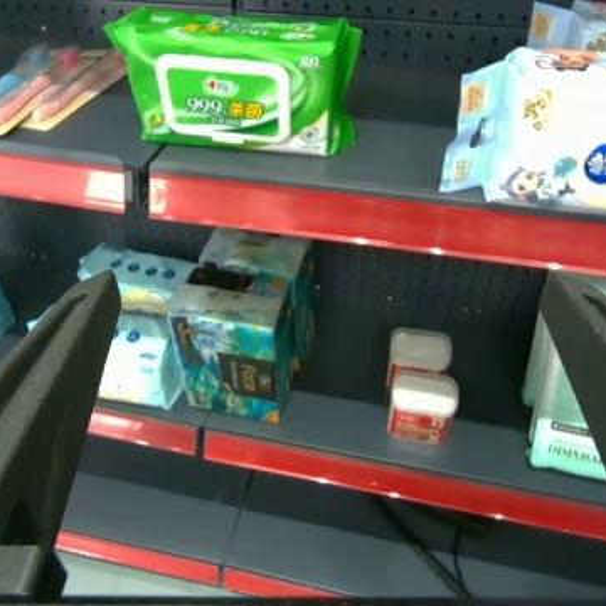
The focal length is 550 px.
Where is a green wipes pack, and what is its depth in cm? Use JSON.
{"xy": [238, 78], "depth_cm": 44.6}
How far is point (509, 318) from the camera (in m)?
0.842
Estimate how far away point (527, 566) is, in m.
0.940
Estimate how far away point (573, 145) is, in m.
0.390
